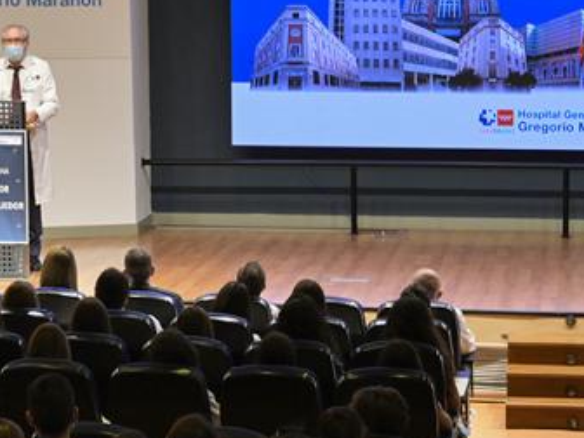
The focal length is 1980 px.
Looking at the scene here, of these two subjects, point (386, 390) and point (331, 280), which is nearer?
point (386, 390)

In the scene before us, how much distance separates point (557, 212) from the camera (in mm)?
15506

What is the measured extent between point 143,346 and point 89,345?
0.71 metres

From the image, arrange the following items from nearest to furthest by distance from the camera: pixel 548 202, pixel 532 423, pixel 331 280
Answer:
pixel 532 423 < pixel 331 280 < pixel 548 202

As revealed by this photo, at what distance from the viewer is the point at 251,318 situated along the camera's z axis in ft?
30.9

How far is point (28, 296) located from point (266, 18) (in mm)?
6993

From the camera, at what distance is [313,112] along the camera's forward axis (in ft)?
50.4

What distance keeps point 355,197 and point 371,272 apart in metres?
2.22

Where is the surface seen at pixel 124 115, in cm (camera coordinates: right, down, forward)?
(-125, -78, 1485)

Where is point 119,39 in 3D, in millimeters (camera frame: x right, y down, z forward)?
(-1282, -1336, 14721)

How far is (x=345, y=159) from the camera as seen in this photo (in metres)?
15.5

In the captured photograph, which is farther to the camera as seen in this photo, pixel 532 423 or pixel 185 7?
pixel 185 7

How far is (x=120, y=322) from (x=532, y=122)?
23.3ft

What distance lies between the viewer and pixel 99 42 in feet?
48.4

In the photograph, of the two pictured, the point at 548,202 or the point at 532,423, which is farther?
the point at 548,202

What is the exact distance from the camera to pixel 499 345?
11416mm

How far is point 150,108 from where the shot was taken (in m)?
15.8

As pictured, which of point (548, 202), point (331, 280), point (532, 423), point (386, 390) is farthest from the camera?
point (548, 202)

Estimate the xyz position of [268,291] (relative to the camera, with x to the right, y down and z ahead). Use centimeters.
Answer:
(-15, 46, 1259)

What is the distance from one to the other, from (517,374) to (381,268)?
285 centimetres

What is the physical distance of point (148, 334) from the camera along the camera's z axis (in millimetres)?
8459

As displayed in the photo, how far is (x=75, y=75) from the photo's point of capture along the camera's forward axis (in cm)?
1479

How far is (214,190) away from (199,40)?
3.94 ft
